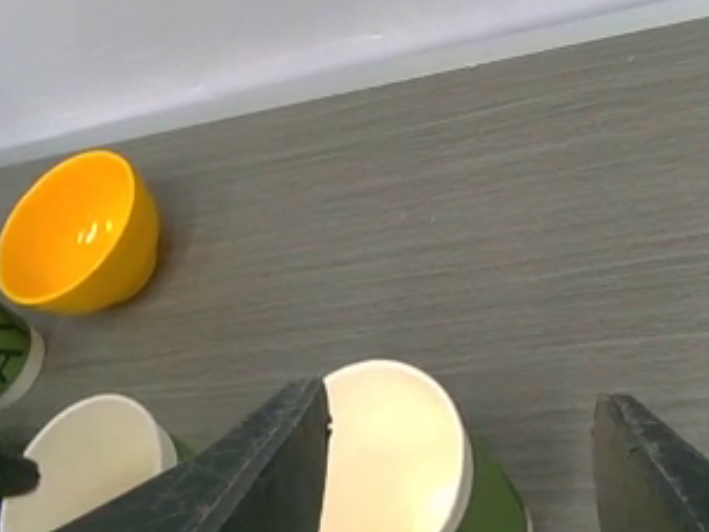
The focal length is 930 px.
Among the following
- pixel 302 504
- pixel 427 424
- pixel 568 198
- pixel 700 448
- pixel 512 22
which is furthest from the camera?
pixel 512 22

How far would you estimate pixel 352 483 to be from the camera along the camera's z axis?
0.34 meters

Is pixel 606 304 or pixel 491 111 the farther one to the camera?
pixel 491 111

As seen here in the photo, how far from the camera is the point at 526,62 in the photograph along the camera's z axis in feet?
1.82

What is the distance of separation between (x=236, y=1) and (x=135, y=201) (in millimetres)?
154

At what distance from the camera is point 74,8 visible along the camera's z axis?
0.67 meters

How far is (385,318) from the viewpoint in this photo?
1.683 ft

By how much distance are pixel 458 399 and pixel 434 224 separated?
0.367ft

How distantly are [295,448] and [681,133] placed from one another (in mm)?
402

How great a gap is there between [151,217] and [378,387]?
0.29 metres

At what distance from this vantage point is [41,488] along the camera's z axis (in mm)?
426

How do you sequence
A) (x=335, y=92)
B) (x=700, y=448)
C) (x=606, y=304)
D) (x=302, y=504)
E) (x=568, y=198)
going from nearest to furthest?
(x=302, y=504) → (x=700, y=448) → (x=606, y=304) → (x=568, y=198) → (x=335, y=92)

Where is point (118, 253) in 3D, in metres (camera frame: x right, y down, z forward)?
(-0.140, -0.007, 0.579)

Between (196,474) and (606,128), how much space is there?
0.44 meters

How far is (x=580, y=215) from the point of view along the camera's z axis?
48.1cm

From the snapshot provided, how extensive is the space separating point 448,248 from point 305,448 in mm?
388

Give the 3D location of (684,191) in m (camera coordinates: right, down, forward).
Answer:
(0.168, -0.038, 0.456)

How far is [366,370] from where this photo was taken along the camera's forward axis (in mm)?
364

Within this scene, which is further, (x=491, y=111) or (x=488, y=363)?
(x=491, y=111)

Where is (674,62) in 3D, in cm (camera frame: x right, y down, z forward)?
(17.8, -11.4, 49.9)

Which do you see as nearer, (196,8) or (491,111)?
(491,111)

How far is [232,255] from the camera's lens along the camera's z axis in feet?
1.97

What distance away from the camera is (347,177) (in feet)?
1.92
